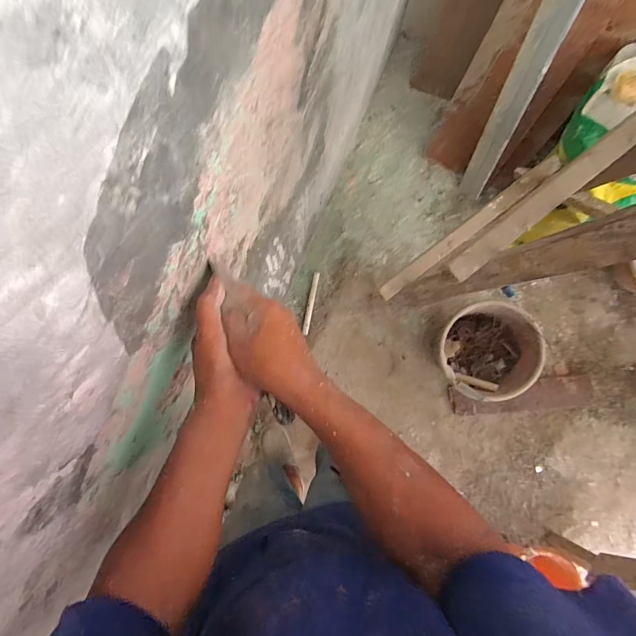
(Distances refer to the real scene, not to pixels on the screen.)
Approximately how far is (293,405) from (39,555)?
0.24 metres

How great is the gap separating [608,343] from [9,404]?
1.68m

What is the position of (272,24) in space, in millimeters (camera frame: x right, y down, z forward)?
(-40, -242, 321)

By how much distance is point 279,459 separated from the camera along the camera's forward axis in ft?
4.06

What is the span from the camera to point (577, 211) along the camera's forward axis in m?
1.04

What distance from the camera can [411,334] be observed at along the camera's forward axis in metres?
1.31

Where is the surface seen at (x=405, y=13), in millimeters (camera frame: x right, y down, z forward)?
(272, -972, 1285)

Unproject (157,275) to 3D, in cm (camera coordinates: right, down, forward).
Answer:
(-12.9, -3.3, 28.7)

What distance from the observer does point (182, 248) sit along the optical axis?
1.031 ft

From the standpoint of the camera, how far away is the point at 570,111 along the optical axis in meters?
1.13

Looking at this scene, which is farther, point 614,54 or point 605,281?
point 605,281

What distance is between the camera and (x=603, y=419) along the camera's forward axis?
129.8cm

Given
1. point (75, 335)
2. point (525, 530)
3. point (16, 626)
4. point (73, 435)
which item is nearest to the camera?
point (75, 335)

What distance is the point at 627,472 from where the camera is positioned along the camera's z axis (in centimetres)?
129.0

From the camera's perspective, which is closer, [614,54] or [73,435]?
[73,435]

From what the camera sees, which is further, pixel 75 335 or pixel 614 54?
pixel 614 54

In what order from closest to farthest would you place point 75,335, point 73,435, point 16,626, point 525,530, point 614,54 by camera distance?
1. point 75,335
2. point 73,435
3. point 16,626
4. point 614,54
5. point 525,530

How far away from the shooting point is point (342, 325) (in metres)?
1.30

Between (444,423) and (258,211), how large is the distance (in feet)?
3.46

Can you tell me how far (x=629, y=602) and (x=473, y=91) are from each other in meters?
1.26

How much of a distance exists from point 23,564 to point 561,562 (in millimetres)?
1333

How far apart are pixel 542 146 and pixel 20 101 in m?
1.41

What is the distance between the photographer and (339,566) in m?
0.34
